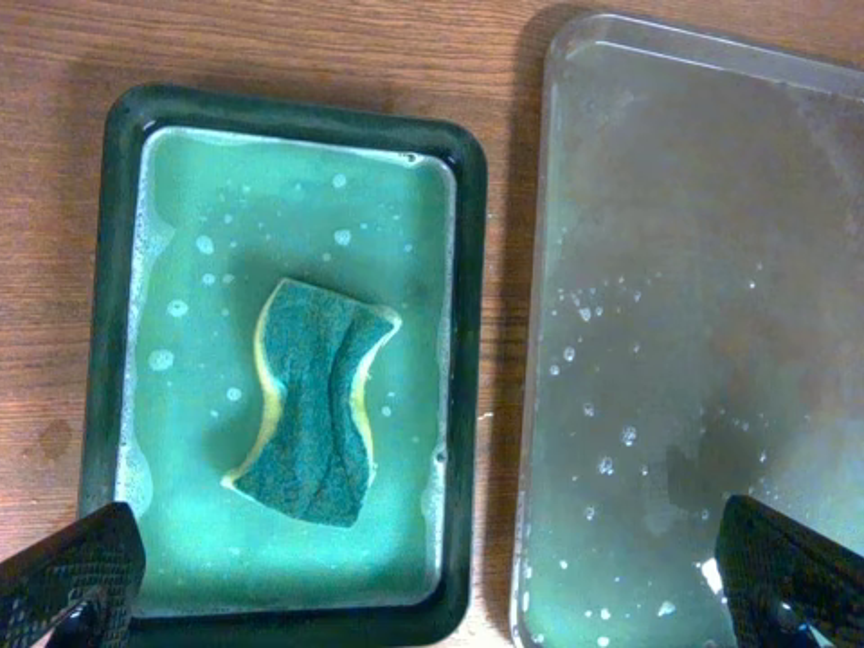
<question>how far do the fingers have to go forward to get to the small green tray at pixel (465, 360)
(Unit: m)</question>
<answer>0.217 metres</answer>
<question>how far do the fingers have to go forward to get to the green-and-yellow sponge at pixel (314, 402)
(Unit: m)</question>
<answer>0.185 metres</answer>
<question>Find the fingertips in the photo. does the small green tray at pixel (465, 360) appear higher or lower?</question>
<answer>higher</answer>
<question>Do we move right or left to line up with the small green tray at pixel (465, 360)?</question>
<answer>right</answer>
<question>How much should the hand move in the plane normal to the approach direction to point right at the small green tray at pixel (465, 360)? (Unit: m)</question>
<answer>right by 0.016 metres, down by 0.091 metres</answer>
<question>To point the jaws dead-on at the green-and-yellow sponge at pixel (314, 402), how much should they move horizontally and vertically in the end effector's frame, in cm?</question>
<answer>left by 6.3 centimetres, down by 9.8 centimetres</answer>
